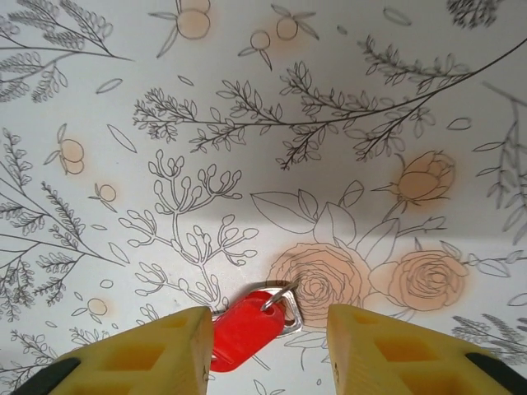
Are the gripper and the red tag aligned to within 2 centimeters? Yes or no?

no

